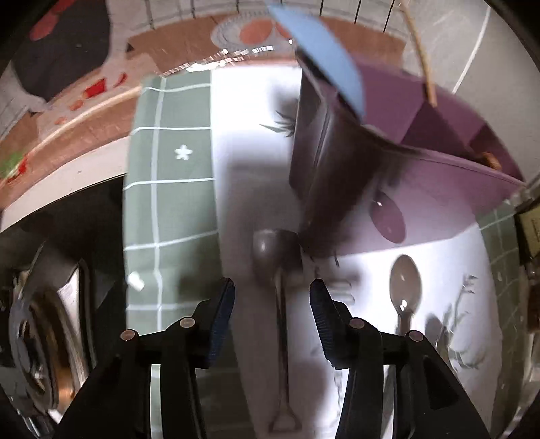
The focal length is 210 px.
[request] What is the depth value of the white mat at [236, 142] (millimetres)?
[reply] Roughly 169 millimetres.
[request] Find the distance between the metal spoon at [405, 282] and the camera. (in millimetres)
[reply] Roughly 136 millimetres.
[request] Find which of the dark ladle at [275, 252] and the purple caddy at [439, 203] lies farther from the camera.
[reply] The dark ladle.
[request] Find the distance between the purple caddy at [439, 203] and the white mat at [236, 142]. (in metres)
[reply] Roughly 0.159 metres.
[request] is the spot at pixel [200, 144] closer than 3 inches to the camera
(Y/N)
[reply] N.
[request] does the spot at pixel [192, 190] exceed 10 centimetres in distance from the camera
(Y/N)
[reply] Y.
